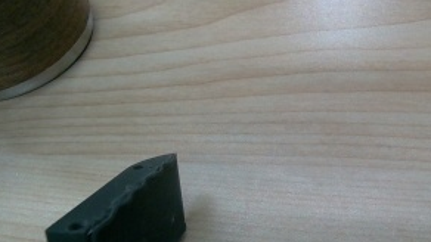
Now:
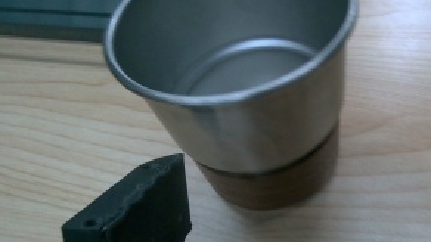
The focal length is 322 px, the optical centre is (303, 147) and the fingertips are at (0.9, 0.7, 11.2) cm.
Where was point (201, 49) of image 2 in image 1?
out of view
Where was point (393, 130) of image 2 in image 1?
[172, 7]
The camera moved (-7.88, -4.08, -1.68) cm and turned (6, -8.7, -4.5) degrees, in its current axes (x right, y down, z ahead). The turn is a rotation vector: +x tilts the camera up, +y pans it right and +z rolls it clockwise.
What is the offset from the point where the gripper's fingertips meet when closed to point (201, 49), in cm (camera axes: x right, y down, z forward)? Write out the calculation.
Same point in image 1: out of view, so can't triangulate
Depth ≈ 13.7 cm
Right of the camera = (x − centre x) × depth ÷ focal length = (201 − 303) × 13.7 ÷ 322 = -4.3 cm
Down from the camera = (y − centre y) × depth ÷ focal length = (49 − 147) × 13.7 ÷ 322 = -4.2 cm
From the fingertips = (right, down, depth) − fingertips = (-4.3, -4.2, 13.7) − (0.9, 0.7, 11.2) = (-5.2, -4.9, 2.5) cm
Between the fingers? no
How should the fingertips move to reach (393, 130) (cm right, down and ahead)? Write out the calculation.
Same point in image 1: (172, 7)
Lens distortion: small
Corrected for the turn = (172, 7) rotated by (-6, 8.7, 4.5) degrees = (239, 44)
Shift in x = 239 − 393 = -154 px
Pixels from centre = 239 − 303 = -64 px
Depth = (focal length × move right − pixels from centre × move ahead) ÷ shift = (322 × (-7.88) − (-64) × (-1.68)) ÷ (-154) = (-2537.36 − 107.52) ÷ (-154) = -2644.88 ÷ (-154) = 17.2 cm
Right of the camera = (x − centre x) × depth ÷ focal length = (393 − 303) × 17.2 ÷ 322 = 4.8 cm
Down from the camera = (y − centre y) × depth ÷ focal length = (130 − 147) × 17.2 ÷ 322 = -0.9 cm
From the fingertips = (right, down, depth) − fingertips = (4.8, -0.9, 17.2) − (0.9, 0.7, 11.2) = (3.9, -1.6, 6.0) cm
Between the fingers? no
